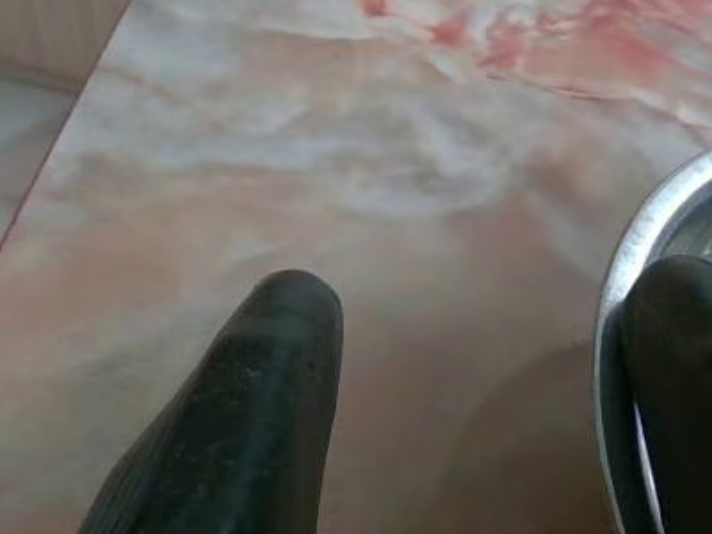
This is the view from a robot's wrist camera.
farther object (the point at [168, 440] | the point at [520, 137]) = the point at [520, 137]
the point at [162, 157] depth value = 16.8 cm
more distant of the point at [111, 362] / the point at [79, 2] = the point at [79, 2]
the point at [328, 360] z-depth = 9.3 cm
